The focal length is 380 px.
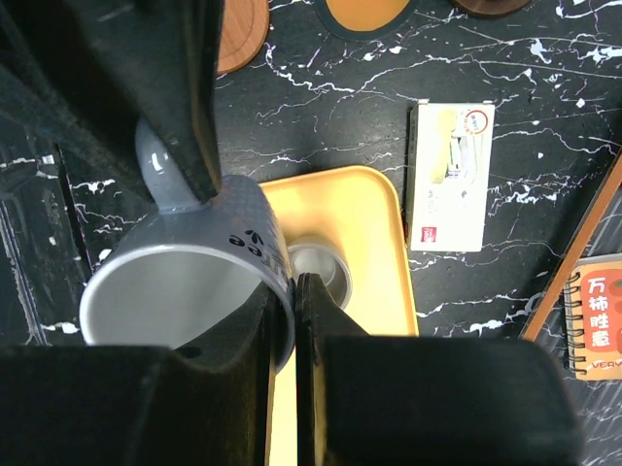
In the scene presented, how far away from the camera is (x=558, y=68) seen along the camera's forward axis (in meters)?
0.297

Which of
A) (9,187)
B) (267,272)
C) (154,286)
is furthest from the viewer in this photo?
(9,187)

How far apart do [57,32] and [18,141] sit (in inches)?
13.48

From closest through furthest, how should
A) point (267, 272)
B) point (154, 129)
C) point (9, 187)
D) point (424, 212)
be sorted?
1. point (154, 129)
2. point (267, 272)
3. point (424, 212)
4. point (9, 187)

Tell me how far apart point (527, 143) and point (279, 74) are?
21.1cm

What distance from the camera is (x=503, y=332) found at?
344mm

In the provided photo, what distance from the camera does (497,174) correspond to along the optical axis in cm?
31.7

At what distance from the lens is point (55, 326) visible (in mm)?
379

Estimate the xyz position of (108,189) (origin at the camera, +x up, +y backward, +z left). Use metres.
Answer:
(0.043, -0.345, 0.185)

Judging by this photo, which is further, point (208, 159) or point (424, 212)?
point (424, 212)

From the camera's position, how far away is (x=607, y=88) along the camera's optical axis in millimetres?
297

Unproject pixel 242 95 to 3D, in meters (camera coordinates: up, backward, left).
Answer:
(0.118, -0.320, 0.058)

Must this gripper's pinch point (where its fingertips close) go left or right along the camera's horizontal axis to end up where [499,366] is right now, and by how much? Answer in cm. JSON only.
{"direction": "right", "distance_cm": 2.4}

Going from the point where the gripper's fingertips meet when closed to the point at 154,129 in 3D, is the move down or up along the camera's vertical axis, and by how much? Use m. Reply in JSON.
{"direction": "up", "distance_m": 0.043}

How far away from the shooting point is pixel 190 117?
90 millimetres

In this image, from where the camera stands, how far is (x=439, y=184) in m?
0.288

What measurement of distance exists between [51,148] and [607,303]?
0.502 meters

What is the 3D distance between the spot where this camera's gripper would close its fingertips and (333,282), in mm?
172

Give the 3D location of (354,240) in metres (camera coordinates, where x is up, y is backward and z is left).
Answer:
(-0.003, -0.334, -0.037)

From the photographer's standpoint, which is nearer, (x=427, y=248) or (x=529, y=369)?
(x=529, y=369)

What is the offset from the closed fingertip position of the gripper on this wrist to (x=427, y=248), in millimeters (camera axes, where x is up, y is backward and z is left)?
(8, -150, -99)

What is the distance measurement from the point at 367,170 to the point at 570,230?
181 millimetres

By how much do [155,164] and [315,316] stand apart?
2.51 inches

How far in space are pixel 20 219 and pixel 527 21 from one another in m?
0.472

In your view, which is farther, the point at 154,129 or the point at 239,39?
the point at 239,39

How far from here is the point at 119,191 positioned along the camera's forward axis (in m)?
0.345

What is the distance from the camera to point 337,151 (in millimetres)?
323
